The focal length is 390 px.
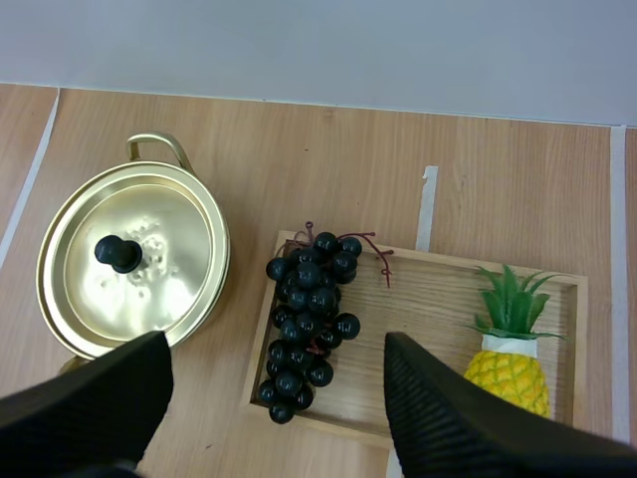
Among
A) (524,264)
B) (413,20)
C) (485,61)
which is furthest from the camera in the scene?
(524,264)

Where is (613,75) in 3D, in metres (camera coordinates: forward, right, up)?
(0.303, 0.232, 0.133)

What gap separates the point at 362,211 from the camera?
14.93 inches

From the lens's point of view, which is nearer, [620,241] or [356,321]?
[356,321]

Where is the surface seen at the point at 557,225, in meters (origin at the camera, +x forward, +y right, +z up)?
(0.347, 0.215, 0.016)

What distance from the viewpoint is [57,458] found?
0.068 metres

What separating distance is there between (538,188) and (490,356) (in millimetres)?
175

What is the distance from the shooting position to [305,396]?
1.026 feet

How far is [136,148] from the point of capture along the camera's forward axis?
1.131 feet

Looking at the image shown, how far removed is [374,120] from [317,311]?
8.60 inches

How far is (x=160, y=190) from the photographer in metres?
0.336

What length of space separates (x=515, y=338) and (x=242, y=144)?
32.0 cm

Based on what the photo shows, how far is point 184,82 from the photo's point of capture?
16.68 inches

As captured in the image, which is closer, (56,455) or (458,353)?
(56,455)

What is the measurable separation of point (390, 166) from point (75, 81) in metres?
0.395

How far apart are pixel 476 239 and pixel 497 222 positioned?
0.025 meters

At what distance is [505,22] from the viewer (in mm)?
274

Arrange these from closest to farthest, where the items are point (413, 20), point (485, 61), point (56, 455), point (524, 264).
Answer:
point (56, 455), point (413, 20), point (485, 61), point (524, 264)

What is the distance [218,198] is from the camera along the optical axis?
16.04 inches

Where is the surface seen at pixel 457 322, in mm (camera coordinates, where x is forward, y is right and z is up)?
(331, 117, -68)

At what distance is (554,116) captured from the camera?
36.7 centimetres

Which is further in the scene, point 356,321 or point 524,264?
point 524,264
